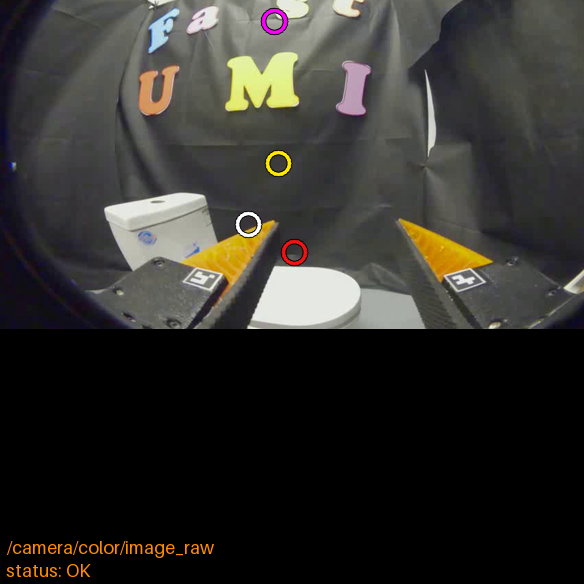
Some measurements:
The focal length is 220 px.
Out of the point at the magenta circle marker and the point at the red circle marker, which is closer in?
The point at the magenta circle marker sits closer.
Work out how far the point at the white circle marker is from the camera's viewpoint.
It's about 121.5 centimeters away.
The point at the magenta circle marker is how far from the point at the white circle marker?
Around 131.4 centimeters, point to point.
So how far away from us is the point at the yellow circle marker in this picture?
The point at the yellow circle marker sits about 112.8 centimeters away.
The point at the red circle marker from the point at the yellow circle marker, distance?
approx 61.9 centimeters
